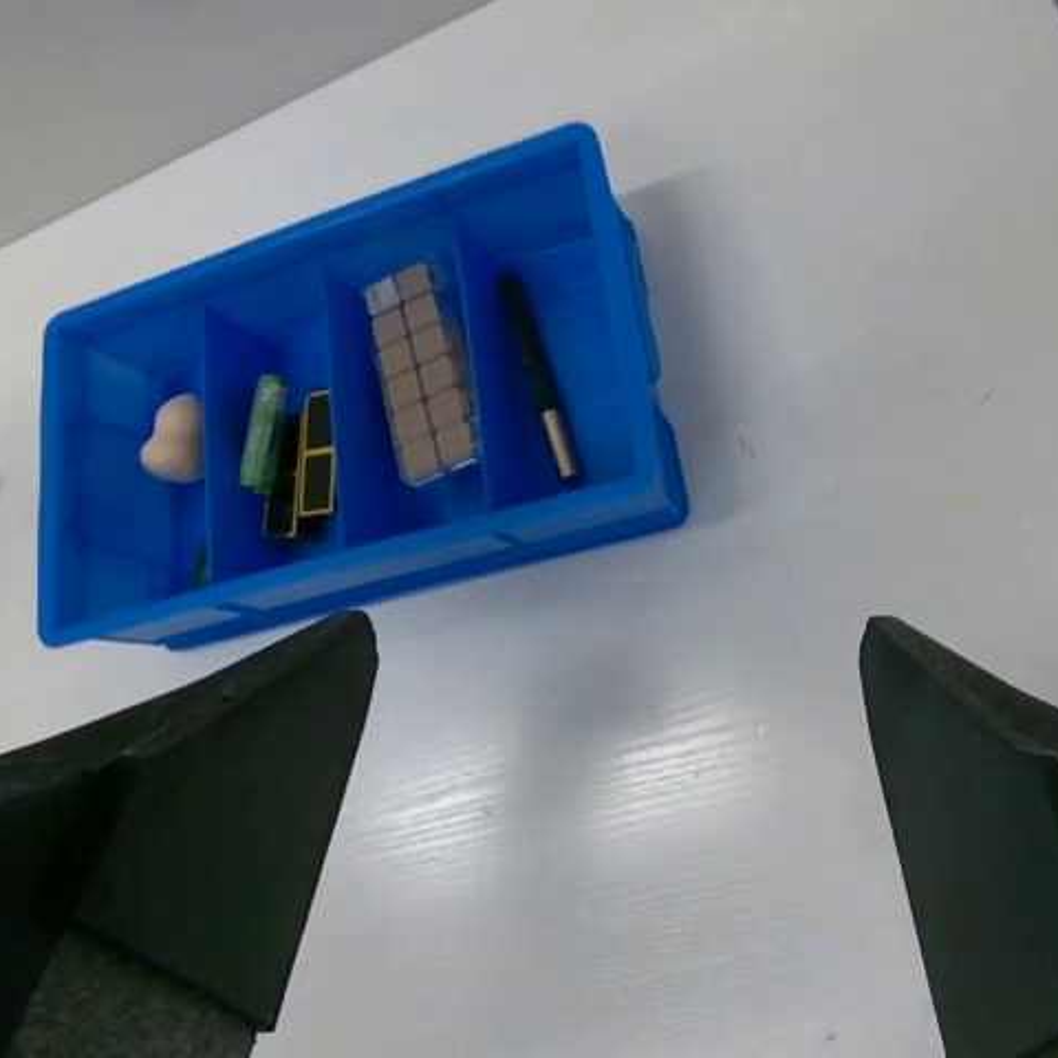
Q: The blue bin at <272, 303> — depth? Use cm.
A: 50.9 centimetres
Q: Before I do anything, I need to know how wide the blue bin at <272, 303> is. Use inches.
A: 8.0 inches
